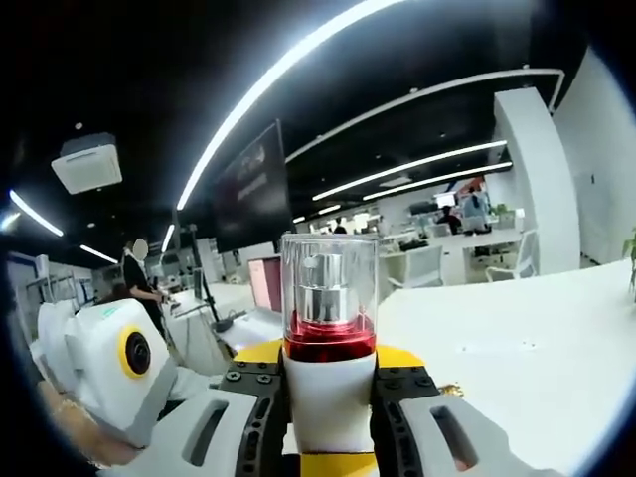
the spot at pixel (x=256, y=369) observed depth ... 0.07 metres.
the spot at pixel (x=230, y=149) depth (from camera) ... 2.77 metres.
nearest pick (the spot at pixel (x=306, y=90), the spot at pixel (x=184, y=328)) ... The spot at pixel (x=184, y=328).
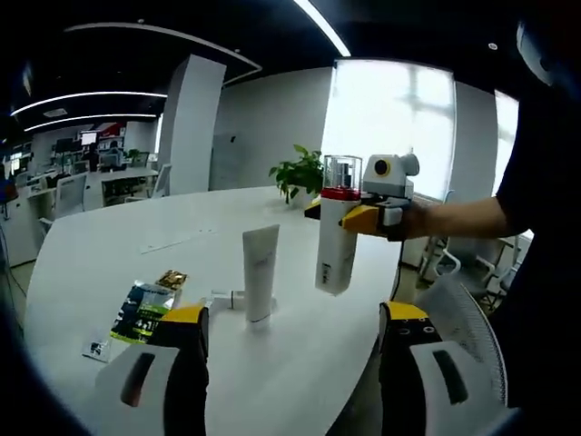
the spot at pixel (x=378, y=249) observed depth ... 0.69 metres.
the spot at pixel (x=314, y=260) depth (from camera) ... 0.56 metres.
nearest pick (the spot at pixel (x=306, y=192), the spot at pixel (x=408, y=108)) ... The spot at pixel (x=306, y=192).
